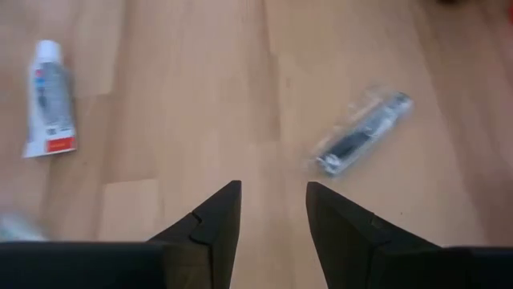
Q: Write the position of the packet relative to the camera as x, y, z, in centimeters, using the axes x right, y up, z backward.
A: 7.0, 0.9, -16.9
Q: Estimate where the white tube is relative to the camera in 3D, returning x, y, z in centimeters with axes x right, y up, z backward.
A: -16.5, 3.6, -20.7
